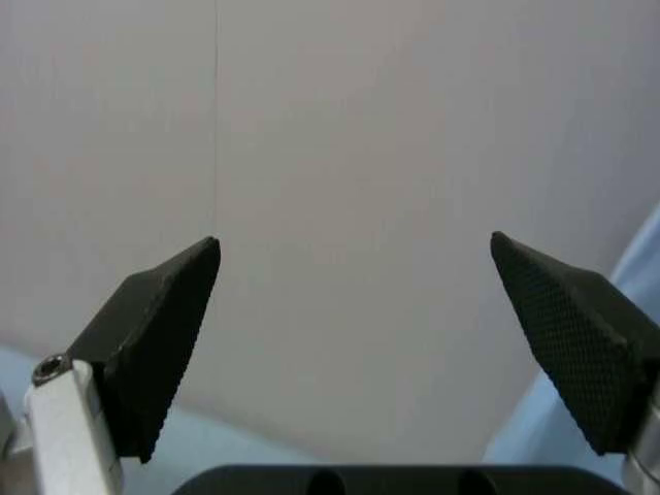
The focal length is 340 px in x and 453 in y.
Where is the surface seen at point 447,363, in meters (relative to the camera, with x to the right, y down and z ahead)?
(0.196, 0.146, 0.547)

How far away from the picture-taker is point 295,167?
552mm

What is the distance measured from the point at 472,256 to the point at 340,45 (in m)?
0.31

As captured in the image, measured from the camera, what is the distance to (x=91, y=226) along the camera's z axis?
26.58 inches

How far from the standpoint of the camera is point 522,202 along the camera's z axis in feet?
1.59

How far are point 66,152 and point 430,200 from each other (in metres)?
0.69

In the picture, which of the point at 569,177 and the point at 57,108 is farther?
the point at 57,108

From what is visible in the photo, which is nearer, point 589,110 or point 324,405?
point 589,110

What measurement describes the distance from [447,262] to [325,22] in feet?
1.09

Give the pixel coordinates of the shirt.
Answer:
(637, 271)

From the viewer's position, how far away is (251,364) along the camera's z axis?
0.63m

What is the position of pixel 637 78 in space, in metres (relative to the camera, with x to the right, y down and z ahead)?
(0.394, -0.155, 0.426)

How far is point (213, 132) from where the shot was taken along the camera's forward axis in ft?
1.88

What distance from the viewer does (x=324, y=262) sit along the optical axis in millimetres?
565

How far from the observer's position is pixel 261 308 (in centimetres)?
60.3

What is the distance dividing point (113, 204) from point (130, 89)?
0.554ft

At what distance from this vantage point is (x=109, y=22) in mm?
603
